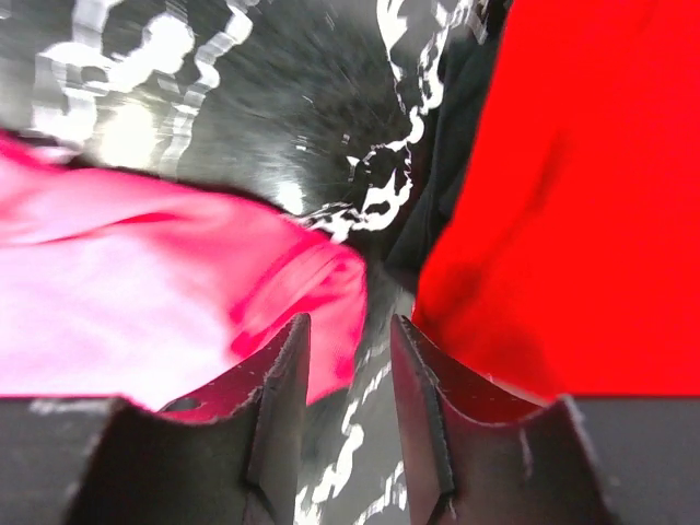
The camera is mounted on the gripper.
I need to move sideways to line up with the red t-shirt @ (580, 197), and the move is 5.7 cm to the right.
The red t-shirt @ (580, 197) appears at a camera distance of 10.4 cm.
